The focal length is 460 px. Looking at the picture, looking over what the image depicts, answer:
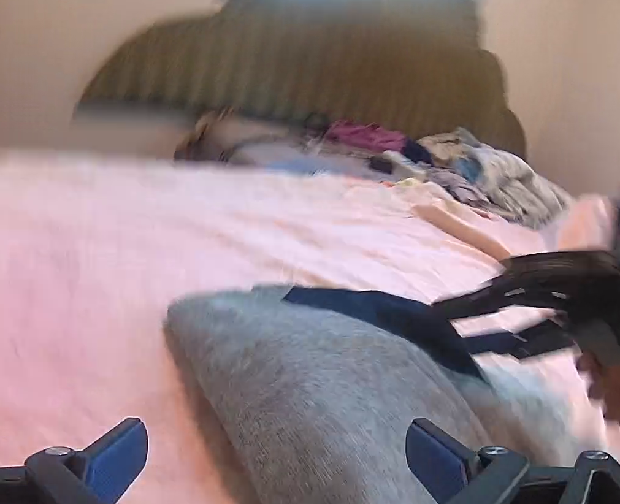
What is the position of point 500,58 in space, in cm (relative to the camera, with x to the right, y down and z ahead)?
(90.4, -93.5, 191.2)

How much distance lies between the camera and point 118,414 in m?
0.229

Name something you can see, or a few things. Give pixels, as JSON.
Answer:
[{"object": "soft grey knit garment", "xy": [314, 397]}]

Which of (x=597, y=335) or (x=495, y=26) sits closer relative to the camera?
(x=597, y=335)

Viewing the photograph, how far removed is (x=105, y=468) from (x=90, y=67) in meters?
1.408

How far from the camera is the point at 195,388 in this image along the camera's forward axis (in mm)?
266

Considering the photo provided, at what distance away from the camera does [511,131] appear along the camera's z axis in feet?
6.890

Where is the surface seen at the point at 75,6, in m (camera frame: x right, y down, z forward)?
(-0.665, -0.756, 1.093)

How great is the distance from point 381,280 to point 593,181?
203.7cm

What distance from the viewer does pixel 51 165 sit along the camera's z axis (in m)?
0.549

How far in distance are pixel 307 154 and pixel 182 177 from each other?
1.832 feet

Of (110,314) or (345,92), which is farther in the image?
(345,92)

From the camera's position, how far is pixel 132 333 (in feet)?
0.970

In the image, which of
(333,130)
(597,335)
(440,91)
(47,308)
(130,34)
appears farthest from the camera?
(440,91)

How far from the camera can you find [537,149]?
7.347 ft

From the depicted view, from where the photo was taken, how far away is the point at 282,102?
1533 millimetres

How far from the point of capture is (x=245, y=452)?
0.208 meters

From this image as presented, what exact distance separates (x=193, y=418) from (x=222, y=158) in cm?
98.8
